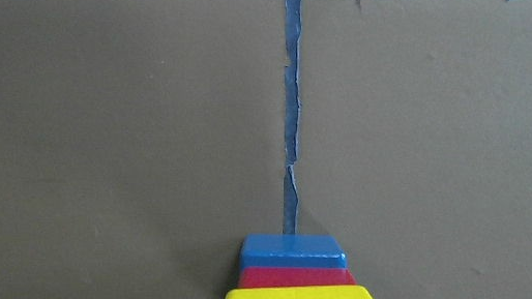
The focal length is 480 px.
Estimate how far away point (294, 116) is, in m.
0.275
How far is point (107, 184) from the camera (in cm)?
27.2
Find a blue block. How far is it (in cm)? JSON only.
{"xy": [275, 251], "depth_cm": 22.9}
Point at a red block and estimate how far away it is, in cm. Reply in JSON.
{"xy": [255, 277], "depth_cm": 20.8}
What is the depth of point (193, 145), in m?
0.274
